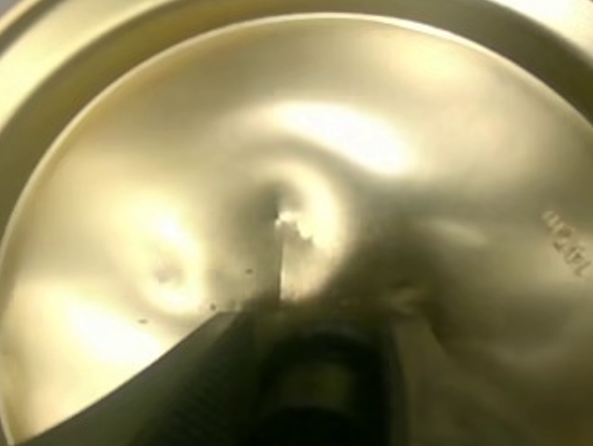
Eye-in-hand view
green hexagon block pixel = not found
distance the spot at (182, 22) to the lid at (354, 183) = 4.4 centimetres
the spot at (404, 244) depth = 13.7 centimetres
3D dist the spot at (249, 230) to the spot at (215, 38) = 3.7 centimetres
